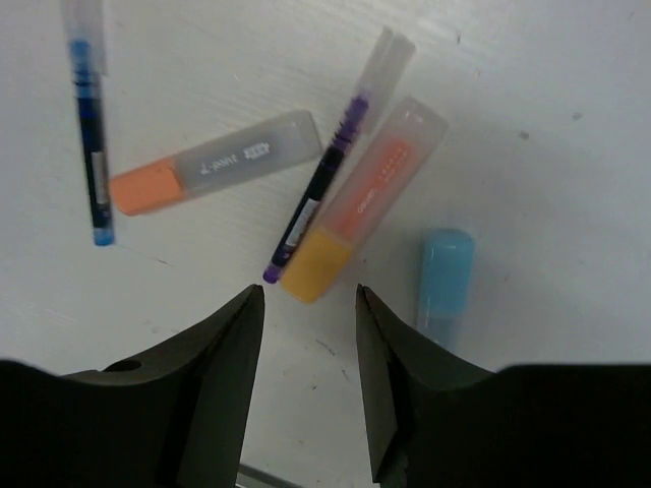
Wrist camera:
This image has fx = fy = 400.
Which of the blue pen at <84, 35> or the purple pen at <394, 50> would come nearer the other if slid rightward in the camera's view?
the blue pen
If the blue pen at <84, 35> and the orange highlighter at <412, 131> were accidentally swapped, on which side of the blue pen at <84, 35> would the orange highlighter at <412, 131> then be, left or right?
left
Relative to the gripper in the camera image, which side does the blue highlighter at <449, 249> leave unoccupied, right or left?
left
